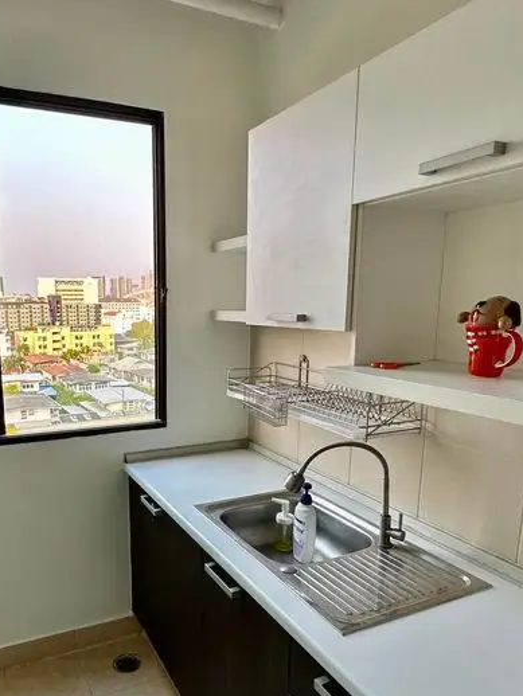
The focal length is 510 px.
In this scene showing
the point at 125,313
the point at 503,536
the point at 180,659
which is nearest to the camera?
the point at 503,536

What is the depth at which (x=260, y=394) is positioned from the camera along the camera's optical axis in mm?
1991

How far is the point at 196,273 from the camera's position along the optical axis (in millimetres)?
2257

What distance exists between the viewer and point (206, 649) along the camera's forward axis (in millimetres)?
1535

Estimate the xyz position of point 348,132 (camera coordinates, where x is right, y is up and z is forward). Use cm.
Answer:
(21, 55, 147)

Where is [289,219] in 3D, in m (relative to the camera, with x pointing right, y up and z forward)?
(0.07, 0.38, 1.68)

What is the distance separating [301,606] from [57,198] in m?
1.70

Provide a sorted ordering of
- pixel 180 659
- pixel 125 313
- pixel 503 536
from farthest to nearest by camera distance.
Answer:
pixel 125 313, pixel 180 659, pixel 503 536

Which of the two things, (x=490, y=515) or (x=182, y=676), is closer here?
(x=490, y=515)

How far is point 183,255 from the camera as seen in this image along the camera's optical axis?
222 cm

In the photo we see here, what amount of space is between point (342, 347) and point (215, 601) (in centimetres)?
95

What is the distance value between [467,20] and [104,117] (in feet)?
4.57

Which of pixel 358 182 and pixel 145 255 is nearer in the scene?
pixel 358 182

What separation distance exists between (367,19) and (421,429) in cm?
133

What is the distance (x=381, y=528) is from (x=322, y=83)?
5.18 feet

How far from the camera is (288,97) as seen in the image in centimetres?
220

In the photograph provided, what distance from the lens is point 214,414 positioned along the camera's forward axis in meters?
2.36

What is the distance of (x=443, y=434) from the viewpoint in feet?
5.07

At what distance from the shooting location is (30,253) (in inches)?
75.6

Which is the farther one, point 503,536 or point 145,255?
point 145,255

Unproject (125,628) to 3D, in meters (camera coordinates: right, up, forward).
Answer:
(-0.64, -1.32, 2.20)

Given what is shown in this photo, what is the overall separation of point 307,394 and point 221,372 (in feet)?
1.76

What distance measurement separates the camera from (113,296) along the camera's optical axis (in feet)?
6.90
